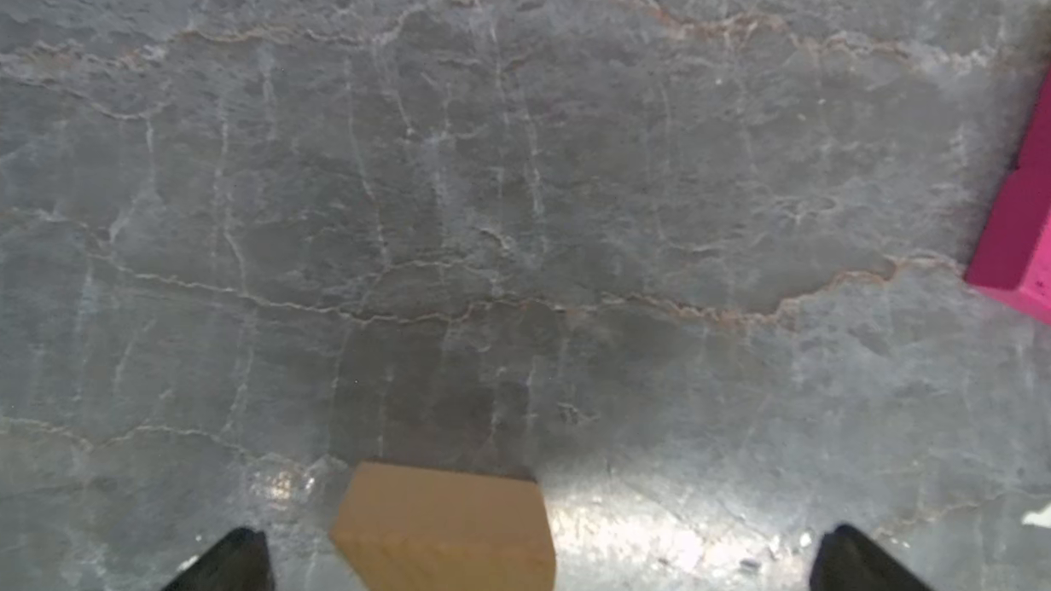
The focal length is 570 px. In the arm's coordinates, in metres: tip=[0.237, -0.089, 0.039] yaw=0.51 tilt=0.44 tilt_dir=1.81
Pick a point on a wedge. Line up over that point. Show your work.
Wedge: at (456, 584)
Where the gripper would land: (521, 475)
Error right in the image ≈ -0.014 m
Error up in the image ≈ -0.008 m
Image right, in the arm's axes = (cos(yaw), sin(yaw)) = (cos(0.51), sin(0.51)) = (0.873, 0.488)
Image up, in the arm's axes = (-sin(yaw), cos(yaw)) = (-0.488, 0.873)
Move = error right × image right + error up × image up = -0.014 × (0.873, 0.488) + (-0.008) × (-0.488, 0.873) = (-0.008, -0.014) m
New position = tip + move = (0.237, -0.089) + (-0.008, -0.014) = (0.229, -0.103) m
Distance to move = √((-0.008)² + (-0.014)²) = 0.016 m
Lined up before the move (within 0.02 m)? 0.016 < 0.02, so yes
